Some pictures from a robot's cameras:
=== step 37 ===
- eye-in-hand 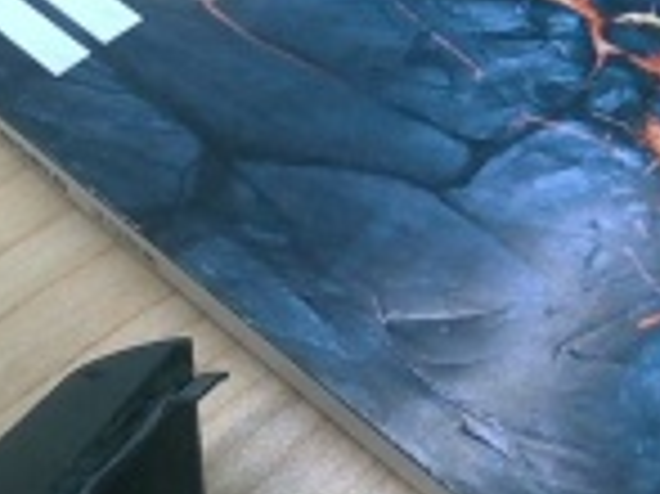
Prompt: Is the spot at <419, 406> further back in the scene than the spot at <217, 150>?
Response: no

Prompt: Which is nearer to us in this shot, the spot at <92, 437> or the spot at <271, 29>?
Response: The spot at <92, 437> sits closer.

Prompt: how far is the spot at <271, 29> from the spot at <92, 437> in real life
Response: I get 0.08 metres.

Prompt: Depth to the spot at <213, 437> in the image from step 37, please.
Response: Estimated at 0.11 metres.

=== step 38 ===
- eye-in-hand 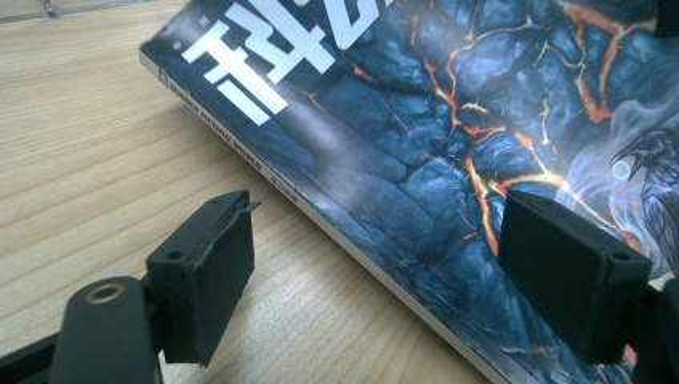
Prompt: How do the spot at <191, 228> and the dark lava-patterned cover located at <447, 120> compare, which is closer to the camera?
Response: It's the spot at <191, 228>.

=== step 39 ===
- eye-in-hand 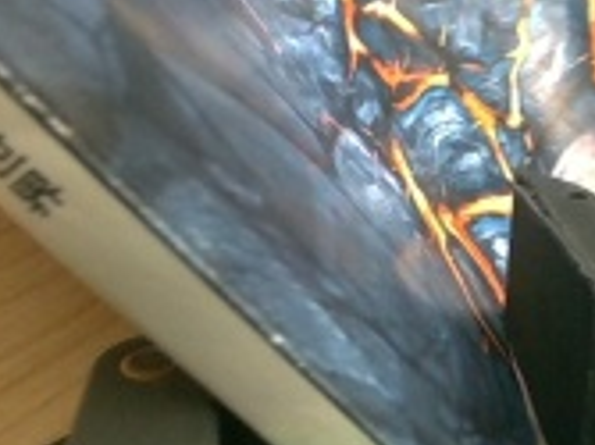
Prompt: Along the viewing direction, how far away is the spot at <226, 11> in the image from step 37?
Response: I'd estimate 0.14 metres.

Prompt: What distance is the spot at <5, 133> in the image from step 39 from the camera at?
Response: Depth: 0.05 metres.

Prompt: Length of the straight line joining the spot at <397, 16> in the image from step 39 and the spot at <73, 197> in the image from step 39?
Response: Estimated: 0.06 metres.

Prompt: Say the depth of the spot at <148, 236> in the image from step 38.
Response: About 0.11 metres.

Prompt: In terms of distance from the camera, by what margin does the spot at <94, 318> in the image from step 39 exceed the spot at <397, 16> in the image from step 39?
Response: About 0.04 metres further away.

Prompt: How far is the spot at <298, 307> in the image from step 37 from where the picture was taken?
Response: It's about 0.11 metres away.

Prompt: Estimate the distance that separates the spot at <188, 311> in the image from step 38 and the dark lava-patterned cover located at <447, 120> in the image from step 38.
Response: About 0.10 metres apart.

